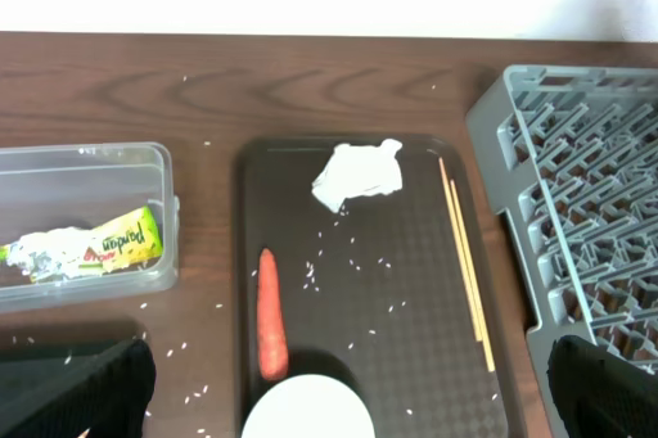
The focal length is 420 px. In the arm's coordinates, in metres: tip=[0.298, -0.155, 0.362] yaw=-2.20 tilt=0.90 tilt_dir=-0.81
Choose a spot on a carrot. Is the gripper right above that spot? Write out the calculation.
Carrot: pixel (274, 357)
Where the gripper would land: (273, 388)
Error right in the image ≈ 0.000 m
Error up in the image ≈ 0.029 m
Image right, in the arm's axes = (cos(yaw), sin(yaw)) = (cos(-2.20), sin(-2.20)) = (-0.589, -0.808)
Image up, in the arm's axes = (-sin(yaw), cos(yaw)) = (0.808, -0.589)
Move = error right × image right + error up × image up = 0.000 × (-0.589, -0.808) + 0.029 × (0.808, -0.589) = (0.023, -0.017) m
New position = tip + move = (0.298, -0.155) + (0.023, -0.017) = (0.321, -0.172) m
Distance to move = √(0.023² + (-0.017)²) = 0.029 m
Lined up (within 0.02 m)? 0.029 ≥ 0.02, so no
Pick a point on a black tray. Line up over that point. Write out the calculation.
Black tray: pixel (414, 366)
Where the gripper would land: (273, 388)
Error right in the image ≈ 0.153 m
Error up in the image ≈ 0.025 m
Image right, in the arm's axes = (cos(yaw), sin(yaw)) = (cos(-2.20), sin(-2.20)) = (-0.589, -0.808)
Image up, in the arm's axes = (-sin(yaw), cos(yaw)) = (0.808, -0.589)
Move = error right × image right + error up × image up = 0.153 × (-0.589, -0.808) + 0.025 × (0.808, -0.589) = (-0.070, -0.138) m
New position = tip + move = (0.298, -0.155) + (-0.070, -0.138) = (0.228, -0.293) m
Distance to move = √((-0.070)² + (-0.138)²) = 0.155 m
Lined up before the move (within 0.02 m)? 0.155 ≥ 0.02, so no
